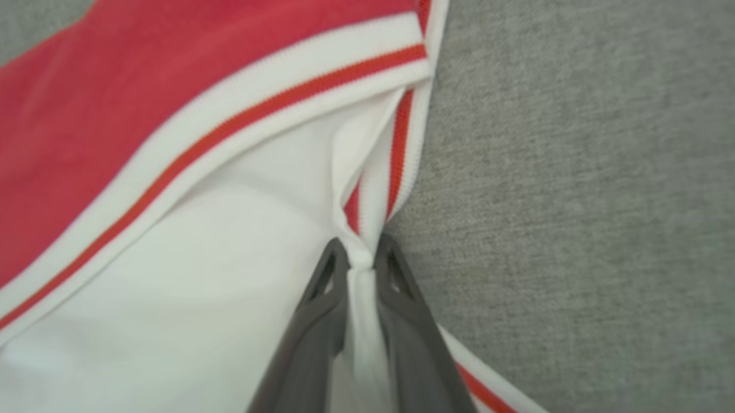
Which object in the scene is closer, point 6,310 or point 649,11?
point 649,11

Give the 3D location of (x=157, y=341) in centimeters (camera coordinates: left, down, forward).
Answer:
(6.0, 3.9, 9.9)

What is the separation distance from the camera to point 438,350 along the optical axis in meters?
0.066

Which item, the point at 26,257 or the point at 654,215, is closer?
the point at 654,215

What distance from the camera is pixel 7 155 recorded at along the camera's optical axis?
4.11 inches

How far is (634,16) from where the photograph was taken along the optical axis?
0.281 feet

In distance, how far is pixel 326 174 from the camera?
92 mm

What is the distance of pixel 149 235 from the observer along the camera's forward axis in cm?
10.0

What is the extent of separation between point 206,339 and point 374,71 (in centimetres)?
8.3

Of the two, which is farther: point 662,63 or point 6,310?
point 6,310

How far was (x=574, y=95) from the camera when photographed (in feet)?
0.286

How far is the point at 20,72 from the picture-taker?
0.347ft

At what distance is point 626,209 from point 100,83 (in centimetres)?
13.8

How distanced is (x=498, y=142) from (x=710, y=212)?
0.156 ft

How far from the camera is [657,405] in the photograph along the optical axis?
83 mm

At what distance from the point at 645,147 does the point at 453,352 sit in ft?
0.211

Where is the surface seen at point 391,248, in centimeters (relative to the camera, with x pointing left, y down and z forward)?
(-0.6, 1.0, 8.9)

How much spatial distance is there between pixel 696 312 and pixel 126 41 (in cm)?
15.5

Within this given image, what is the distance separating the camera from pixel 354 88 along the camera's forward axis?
85 mm

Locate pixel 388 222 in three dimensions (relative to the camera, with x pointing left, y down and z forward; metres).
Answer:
(-0.005, 0.004, 0.092)

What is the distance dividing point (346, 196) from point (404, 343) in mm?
38
